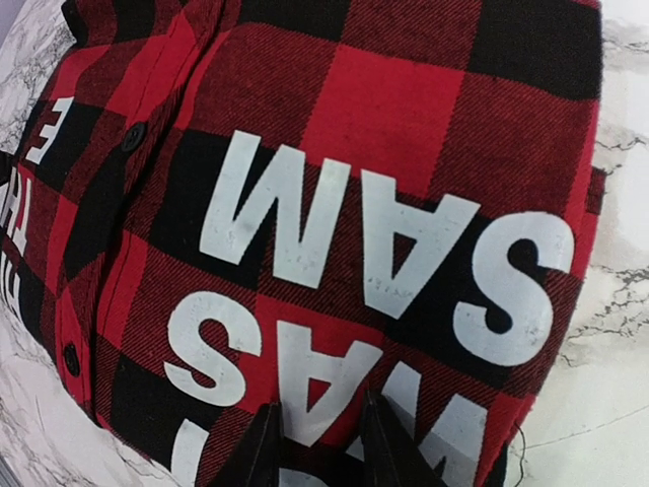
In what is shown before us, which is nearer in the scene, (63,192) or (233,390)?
(233,390)

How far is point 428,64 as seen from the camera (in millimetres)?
83

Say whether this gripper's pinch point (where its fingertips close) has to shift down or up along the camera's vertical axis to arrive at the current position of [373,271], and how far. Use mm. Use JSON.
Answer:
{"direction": "up", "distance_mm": 44}

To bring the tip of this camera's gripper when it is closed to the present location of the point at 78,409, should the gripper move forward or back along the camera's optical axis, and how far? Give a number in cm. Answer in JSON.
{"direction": "forward", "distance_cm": 6.5}

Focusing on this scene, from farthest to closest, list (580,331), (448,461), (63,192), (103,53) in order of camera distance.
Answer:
(103,53) > (63,192) > (580,331) > (448,461)

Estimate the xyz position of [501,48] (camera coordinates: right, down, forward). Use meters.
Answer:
(0.050, -0.052, 0.076)

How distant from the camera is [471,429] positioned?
2.66 inches

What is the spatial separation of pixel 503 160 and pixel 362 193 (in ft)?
0.12

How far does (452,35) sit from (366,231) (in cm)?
6.1

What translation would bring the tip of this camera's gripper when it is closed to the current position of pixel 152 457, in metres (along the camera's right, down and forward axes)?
(-0.057, 0.022, 0.001)

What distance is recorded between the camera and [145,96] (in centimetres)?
10.7

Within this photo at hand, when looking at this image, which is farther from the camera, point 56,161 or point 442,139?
point 56,161

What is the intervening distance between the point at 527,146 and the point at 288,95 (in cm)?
6.4

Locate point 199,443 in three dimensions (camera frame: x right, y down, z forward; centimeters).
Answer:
(-3.5, 6.0, 8.8)

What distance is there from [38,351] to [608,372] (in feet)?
1.00

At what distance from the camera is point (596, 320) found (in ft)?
0.29

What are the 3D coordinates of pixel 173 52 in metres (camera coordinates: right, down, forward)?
(-0.051, -0.068, 0.106)

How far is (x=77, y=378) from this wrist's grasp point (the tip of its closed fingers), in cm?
9.0

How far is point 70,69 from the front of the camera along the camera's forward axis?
143 mm

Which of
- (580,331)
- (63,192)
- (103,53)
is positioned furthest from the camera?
(103,53)

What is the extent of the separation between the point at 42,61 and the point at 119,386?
33.1 centimetres

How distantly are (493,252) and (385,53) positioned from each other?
2.36 inches

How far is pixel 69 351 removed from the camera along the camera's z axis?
0.10 meters

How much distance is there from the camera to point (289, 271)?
8.8 cm

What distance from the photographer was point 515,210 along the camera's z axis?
0.238 feet

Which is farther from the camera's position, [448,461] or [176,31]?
[176,31]

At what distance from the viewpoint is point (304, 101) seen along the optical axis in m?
0.09
